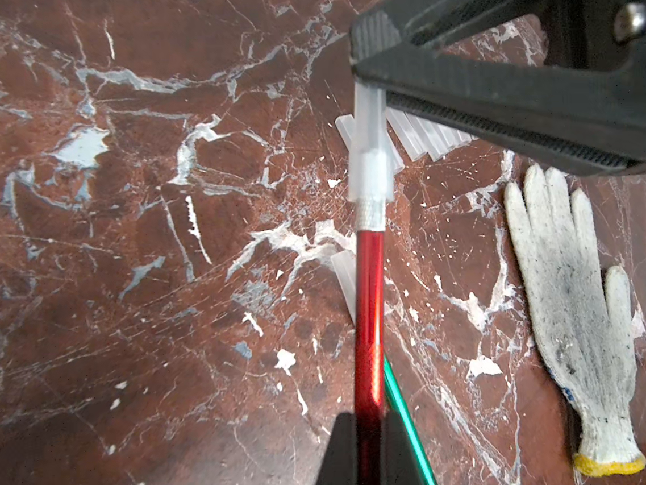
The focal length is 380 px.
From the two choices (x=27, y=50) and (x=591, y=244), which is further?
(x=591, y=244)

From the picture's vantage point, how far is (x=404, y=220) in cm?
24.0

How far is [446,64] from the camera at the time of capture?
0.086 metres

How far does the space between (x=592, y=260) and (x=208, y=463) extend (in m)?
0.325

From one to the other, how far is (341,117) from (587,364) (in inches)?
9.76

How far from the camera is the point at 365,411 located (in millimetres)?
94

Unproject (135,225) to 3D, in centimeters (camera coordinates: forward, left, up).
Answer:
(17.6, 8.0, 0.8)

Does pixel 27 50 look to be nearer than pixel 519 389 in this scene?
Yes

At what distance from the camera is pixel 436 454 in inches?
8.26

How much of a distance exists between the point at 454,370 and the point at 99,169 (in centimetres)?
21.0

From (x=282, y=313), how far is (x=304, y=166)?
7.8cm

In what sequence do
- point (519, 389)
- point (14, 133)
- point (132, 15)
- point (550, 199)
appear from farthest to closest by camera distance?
point (550, 199), point (519, 389), point (132, 15), point (14, 133)

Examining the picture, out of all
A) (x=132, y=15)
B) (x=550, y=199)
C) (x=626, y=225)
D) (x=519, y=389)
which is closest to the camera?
(x=132, y=15)

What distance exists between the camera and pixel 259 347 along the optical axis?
0.608 feet

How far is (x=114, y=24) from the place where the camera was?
0.193 m

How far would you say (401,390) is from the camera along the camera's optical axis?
21.0 centimetres

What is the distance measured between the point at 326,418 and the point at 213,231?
99 mm

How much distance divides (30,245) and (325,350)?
0.129 m

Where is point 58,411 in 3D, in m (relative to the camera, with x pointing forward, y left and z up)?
(0.152, 0.093, -0.056)

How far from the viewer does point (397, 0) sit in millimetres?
90

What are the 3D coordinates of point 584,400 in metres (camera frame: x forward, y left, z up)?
(0.251, -0.182, -0.102)

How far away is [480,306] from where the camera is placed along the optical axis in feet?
0.820

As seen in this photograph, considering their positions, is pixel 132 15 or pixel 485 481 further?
pixel 485 481
